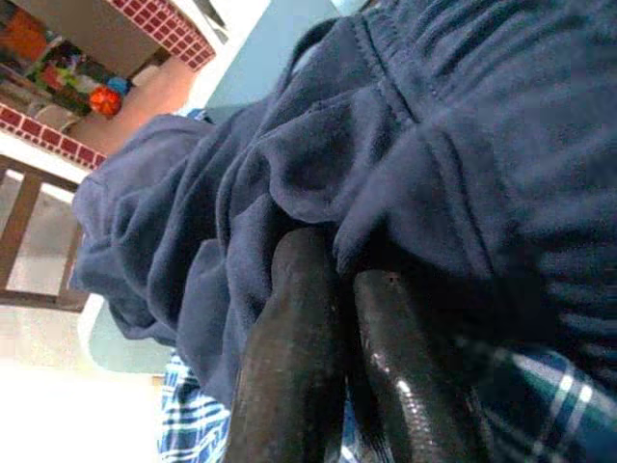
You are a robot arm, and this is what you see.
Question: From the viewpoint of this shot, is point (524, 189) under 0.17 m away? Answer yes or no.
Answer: yes

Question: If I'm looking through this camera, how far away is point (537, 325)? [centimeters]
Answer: Maybe 8.3 cm.

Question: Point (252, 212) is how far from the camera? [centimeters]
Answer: 10.9 cm from the camera.

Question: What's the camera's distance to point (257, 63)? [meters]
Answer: It's roughly 0.323 m from the lens.

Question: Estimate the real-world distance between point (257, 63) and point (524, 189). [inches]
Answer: I'd say 11.6 in.

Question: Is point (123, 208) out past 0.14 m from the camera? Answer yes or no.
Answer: yes

